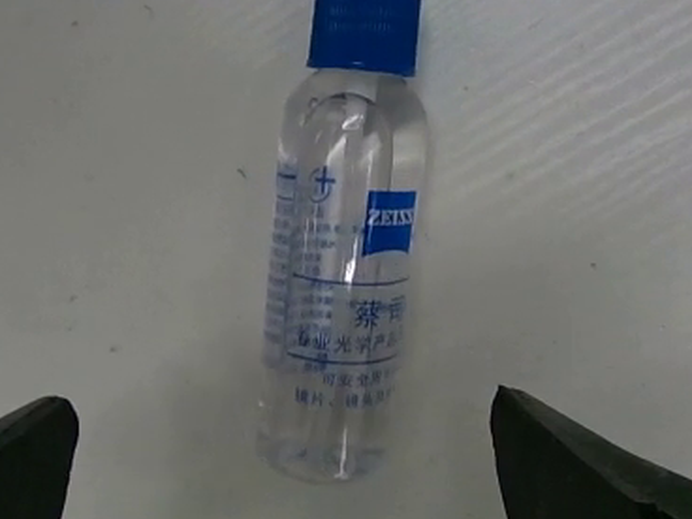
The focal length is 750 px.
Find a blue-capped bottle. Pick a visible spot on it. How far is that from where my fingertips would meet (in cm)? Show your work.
Where the fingertips would meet: pixel (282, 409), depth ≈ 14.9 cm
Blue-capped bottle: pixel (352, 168), depth ≈ 15.9 cm
Forward = object depth − fingertip depth = 15.9 − 14.9 = 1.0 cm
Right of the fingertips ≈ 1.5 cm
Down from the fingertips ≈ -5.0 cm
Distance = √(forward² + right² + down²) = √(1.0² + 1.5² + (-5.0)²) = 5.3 cm
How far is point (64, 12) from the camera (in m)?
0.18
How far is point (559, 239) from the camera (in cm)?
17.7
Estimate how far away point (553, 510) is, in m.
0.11
